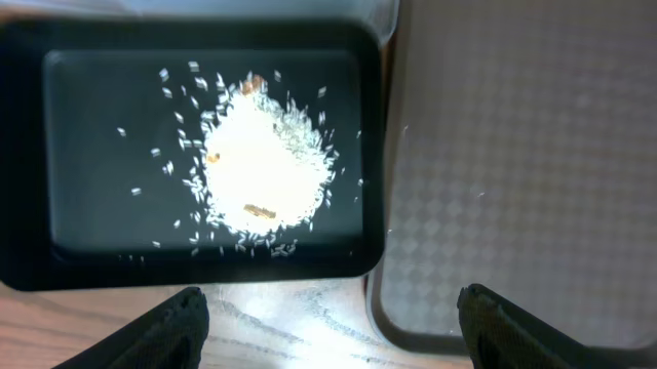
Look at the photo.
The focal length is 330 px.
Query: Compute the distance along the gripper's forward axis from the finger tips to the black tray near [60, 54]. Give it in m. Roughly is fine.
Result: 0.20m
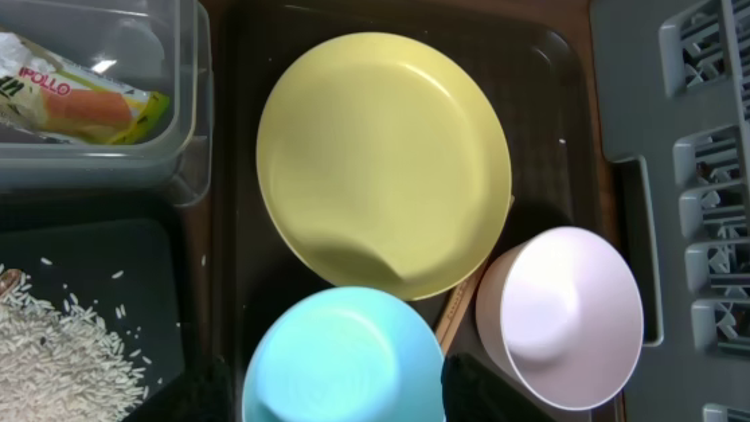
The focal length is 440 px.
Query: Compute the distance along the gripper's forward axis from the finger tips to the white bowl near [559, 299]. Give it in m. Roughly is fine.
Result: 0.20m
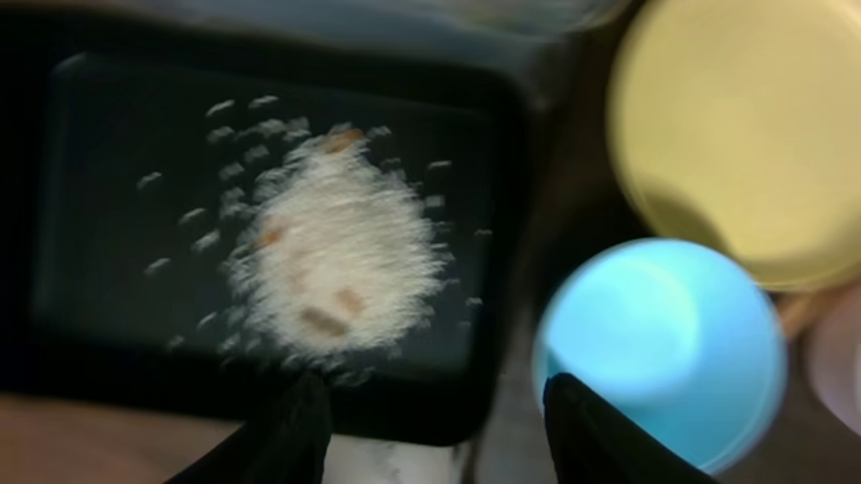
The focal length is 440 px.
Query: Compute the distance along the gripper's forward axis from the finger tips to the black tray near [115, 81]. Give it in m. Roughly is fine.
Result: 0.18m
